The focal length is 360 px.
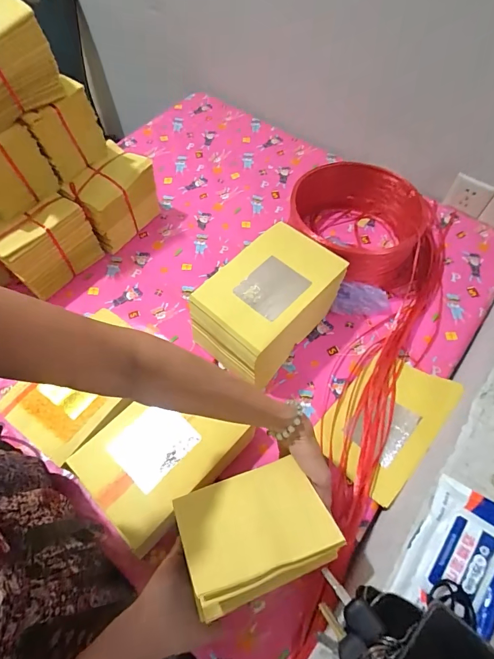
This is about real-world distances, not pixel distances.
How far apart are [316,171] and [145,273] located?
0.435 metres

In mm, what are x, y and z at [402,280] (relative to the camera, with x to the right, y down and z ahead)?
(321, -101, 754)

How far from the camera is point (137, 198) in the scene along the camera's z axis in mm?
781

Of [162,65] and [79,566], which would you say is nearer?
[79,566]

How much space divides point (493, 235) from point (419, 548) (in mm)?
710

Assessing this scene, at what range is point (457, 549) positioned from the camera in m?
0.399

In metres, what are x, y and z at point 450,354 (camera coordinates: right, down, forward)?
(0.387, 0.048, 0.693)

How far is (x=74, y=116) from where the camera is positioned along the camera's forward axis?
649mm

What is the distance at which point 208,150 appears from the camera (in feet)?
3.162

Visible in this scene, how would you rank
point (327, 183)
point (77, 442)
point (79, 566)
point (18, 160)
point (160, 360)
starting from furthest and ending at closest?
point (327, 183), point (18, 160), point (77, 442), point (79, 566), point (160, 360)

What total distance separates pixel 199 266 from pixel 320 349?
318mm

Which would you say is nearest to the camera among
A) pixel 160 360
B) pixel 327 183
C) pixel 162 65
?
pixel 160 360

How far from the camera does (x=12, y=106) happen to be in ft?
1.902

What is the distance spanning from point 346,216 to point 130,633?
0.828 meters

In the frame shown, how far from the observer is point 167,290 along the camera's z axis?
759 millimetres

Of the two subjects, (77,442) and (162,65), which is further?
(162,65)

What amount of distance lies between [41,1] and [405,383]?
152.6 centimetres

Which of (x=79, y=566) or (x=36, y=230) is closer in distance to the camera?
(x=79, y=566)

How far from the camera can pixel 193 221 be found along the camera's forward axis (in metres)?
0.853

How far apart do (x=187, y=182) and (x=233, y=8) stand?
1.396ft

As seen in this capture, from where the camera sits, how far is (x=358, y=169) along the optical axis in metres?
0.766

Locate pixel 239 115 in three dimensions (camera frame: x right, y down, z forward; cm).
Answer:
(-2.0, -60.3, 102.8)

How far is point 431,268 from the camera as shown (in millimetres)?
773
